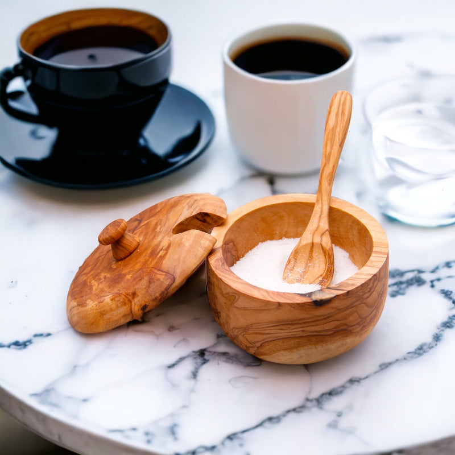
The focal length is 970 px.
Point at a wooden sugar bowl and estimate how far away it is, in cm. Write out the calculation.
Position in the image: (288, 310)
Opposite edges: (208, 284), (387, 282)
Size in the image = sqrt((387 - 208)^2 + (284 - 282)^2) = 179 px
Real size: about 9.0 cm
Depth = focal length * real size / size in the image = 970 * 9.0 / 179 = 48.8 cm
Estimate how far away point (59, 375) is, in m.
0.51
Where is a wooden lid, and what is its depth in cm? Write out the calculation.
Position in the image: (143, 261)
Opposite edges: (70, 322), (219, 198)
Size in the image = sqrt((219 - 70)^2 + (322 - 198)^2) = 194 px
Real size: about 10.4 cm
Depth = focal length * real size / size in the image = 970 * 10.4 / 194 = 52.0 cm
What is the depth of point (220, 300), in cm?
48.8
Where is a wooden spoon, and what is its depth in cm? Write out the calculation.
Position in the image: (317, 228)
Opposite edges: (306, 283), (342, 90)
Size in the image = sqrt((342 - 306)^2 + (283 - 90)^2) = 196 px
Real size: about 10.6 cm
Depth = focal length * real size / size in the image = 970 * 10.6 / 196 = 52.5 cm
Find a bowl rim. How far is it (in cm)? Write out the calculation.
Position in the image: (318, 294)
Opposite edges: (209, 255), (388, 249)
Size in the image = sqrt((388 - 209)^2 + (255 - 249)^2) = 179 px
Real size: about 9.0 cm
Depth = focal length * real size / size in the image = 970 * 9.0 / 179 = 48.8 cm
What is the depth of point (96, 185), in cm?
60.8
